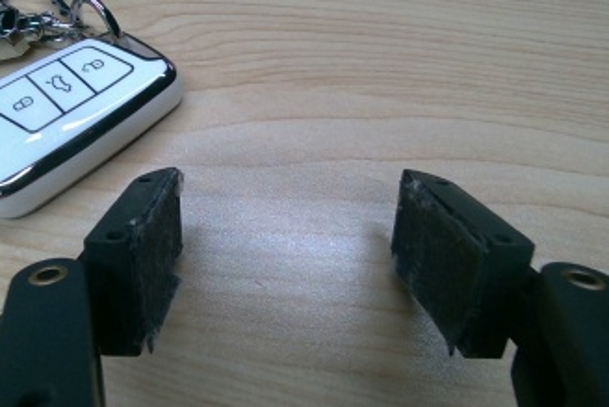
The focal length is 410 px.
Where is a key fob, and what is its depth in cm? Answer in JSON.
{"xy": [34, 131], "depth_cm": 10.7}
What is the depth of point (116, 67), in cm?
11.7
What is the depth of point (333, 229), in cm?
11.1
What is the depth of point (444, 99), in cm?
13.4
